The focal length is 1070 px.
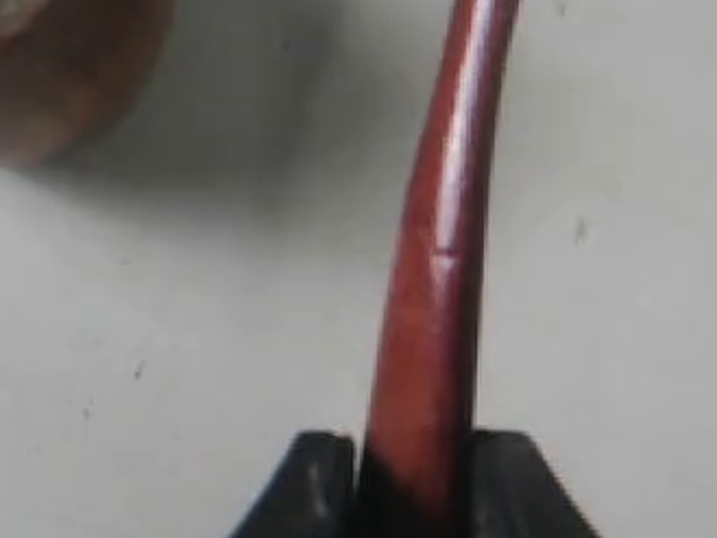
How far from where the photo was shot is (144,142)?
250 millimetres

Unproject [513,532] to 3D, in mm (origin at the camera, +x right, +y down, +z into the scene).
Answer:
(13, 23, 93)

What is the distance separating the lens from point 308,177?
0.25m

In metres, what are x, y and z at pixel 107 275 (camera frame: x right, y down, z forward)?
(-0.057, 0.001, 0.249)

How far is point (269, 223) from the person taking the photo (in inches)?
9.85

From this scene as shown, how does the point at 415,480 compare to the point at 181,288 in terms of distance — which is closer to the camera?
the point at 415,480

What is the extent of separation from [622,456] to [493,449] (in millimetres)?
152

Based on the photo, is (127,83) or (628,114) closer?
(127,83)

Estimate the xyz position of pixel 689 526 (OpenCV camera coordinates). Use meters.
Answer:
(0.078, 0.060, 0.252)

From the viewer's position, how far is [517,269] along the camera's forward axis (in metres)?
0.25

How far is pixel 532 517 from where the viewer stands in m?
0.10

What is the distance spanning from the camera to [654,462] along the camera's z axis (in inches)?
9.93

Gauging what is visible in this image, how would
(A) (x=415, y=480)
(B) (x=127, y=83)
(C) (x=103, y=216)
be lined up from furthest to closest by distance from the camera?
(C) (x=103, y=216) > (B) (x=127, y=83) > (A) (x=415, y=480)

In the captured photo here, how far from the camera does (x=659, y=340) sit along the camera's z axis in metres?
0.25

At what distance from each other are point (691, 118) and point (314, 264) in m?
0.10

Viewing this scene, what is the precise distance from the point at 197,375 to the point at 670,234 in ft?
0.38

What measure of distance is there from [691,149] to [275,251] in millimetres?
102

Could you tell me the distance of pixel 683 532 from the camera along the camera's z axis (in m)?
0.25

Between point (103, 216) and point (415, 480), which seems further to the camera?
point (103, 216)

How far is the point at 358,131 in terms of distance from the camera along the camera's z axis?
251 mm

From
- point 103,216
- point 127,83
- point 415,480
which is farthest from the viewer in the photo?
point 103,216

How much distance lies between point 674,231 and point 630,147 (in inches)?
0.90
